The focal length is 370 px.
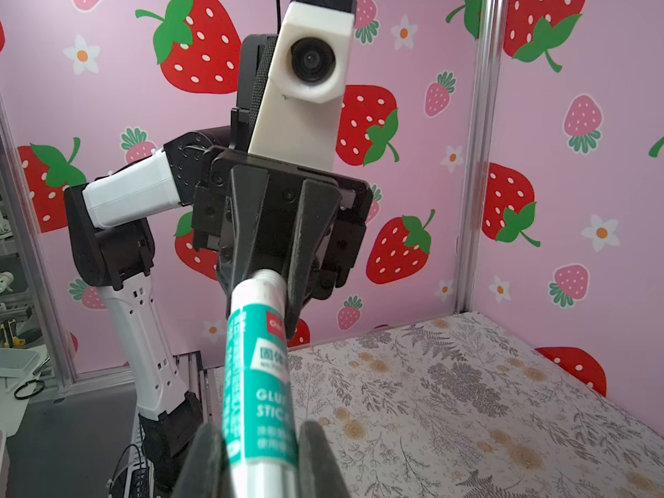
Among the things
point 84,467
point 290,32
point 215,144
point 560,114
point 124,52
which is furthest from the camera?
point 560,114

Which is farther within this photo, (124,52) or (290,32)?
(124,52)

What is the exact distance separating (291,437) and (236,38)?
74.1cm

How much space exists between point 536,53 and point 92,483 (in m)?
1.090

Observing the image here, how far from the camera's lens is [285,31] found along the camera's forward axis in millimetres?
169

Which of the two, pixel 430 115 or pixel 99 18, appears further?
pixel 430 115

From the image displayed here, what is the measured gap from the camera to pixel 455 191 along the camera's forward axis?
0.981m

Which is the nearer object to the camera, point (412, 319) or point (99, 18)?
point (99, 18)

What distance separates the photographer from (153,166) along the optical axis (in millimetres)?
376

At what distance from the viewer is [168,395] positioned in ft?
1.631

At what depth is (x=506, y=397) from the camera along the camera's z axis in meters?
0.768

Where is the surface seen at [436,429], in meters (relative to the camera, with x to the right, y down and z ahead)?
(0.170, 0.289, 0.686)

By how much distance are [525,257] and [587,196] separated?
179 mm

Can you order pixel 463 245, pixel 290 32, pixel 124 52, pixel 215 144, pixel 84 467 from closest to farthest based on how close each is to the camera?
1. pixel 290 32
2. pixel 215 144
3. pixel 84 467
4. pixel 124 52
5. pixel 463 245

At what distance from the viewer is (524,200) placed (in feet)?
2.898

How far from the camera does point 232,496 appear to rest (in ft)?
0.242

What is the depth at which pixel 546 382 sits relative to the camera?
81.4 centimetres

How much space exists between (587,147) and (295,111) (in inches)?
28.63

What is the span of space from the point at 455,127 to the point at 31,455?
3.512ft

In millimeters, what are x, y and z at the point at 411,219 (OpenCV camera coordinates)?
(183, -70, 957)

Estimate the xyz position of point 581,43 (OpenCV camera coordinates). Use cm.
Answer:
(42.4, -33.7, 73.3)

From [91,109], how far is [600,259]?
3.167ft

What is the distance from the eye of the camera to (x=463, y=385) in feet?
2.603
